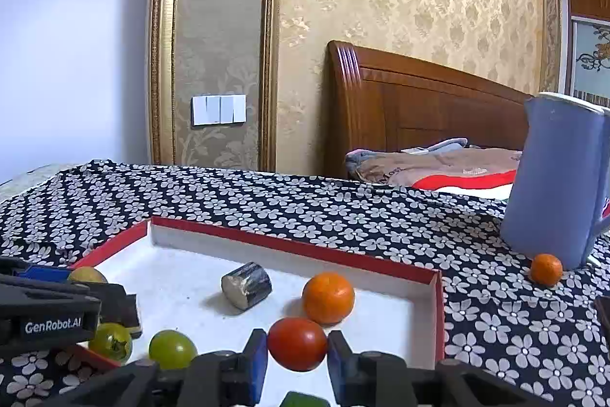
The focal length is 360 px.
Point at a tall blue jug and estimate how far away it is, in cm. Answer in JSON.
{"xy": [558, 193], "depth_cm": 38.9}
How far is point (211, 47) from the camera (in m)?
0.96
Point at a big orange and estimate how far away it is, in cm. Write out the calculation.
Pixel: (327, 295)
Endpoints: (302, 298), (354, 298)
Span in the image = 354 − 302 = 52 px
Physical span ≈ 4.2 cm
Depth = focal length × physical span ÷ span in the image = 360 × 4.2 ÷ 52 = 29.1 cm
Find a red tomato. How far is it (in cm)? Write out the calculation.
Pixel: (297, 344)
Endpoints: (297, 318), (297, 370)
Span in the image = 370 − 318 = 52 px
Physical span ≈ 2.1 cm
Depth = focal length × physical span ÷ span in the image = 360 × 2.1 ÷ 52 = 14.5 cm
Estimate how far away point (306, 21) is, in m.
1.11
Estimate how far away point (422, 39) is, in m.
1.39
